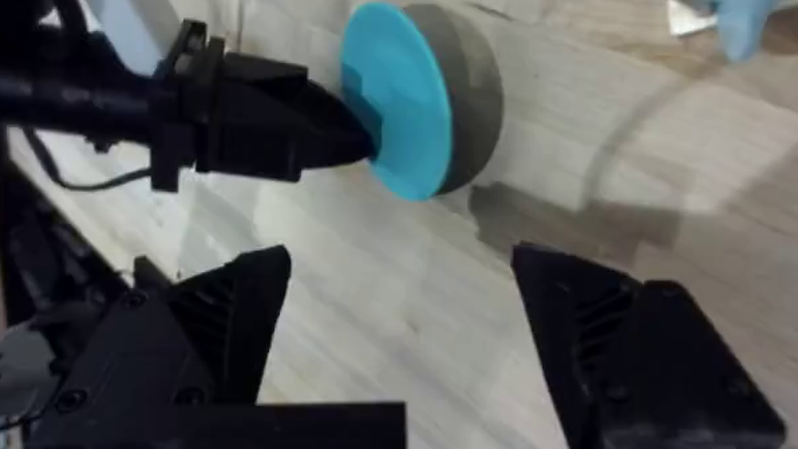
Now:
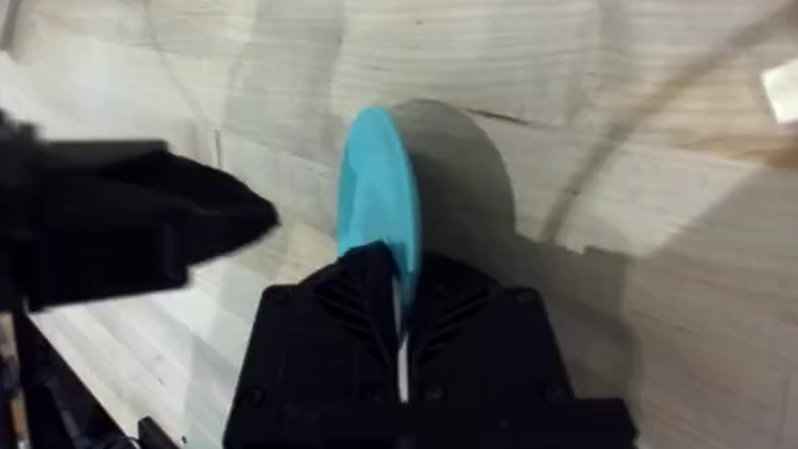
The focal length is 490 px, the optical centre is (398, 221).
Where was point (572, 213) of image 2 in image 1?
[531, 92]
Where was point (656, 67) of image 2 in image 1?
out of view
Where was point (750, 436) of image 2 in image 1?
[619, 255]
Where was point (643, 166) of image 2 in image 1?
[586, 60]
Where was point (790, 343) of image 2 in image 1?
[654, 192]
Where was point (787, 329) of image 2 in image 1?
[655, 182]
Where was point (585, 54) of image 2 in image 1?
out of view
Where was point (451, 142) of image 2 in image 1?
[449, 27]
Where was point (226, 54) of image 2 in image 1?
out of view
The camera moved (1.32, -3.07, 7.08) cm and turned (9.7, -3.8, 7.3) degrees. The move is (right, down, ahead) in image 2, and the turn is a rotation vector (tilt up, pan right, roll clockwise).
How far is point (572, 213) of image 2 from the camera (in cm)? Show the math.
In image 1: (531, 92)
Lens distortion: small
With the camera's turn undone = (531, 92) rotated by (-9.7, 3.8, -7.3) degrees = (549, 158)
Disparity in y = 158 - 213 = -55 px
Pixels from centre = 158 - 221 = -63 px
Depth = (focal length · move down - pixels from centre · move ahead) / disparity = (490 · (-3.07) - (-63) · 7.08) / (-55) = (-1504.3 - (-446.04)) / (-55) = -1058.26 / (-55) = 19.2 cm
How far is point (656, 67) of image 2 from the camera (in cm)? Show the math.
In image 1: out of view, so can't triangulate
Depth by eye ≈ 16.5 cm
